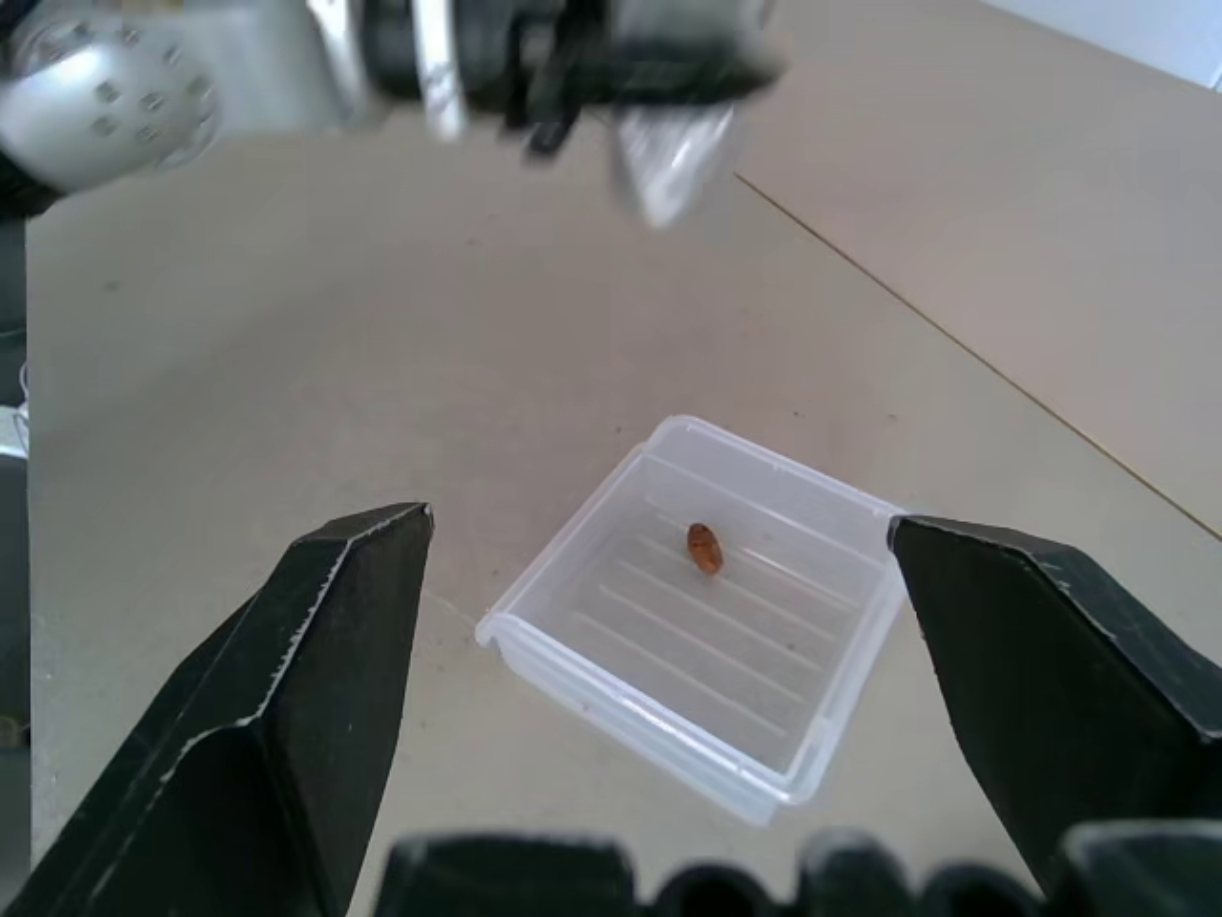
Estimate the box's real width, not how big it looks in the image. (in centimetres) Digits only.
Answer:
10.8
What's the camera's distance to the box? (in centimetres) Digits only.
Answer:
26.6
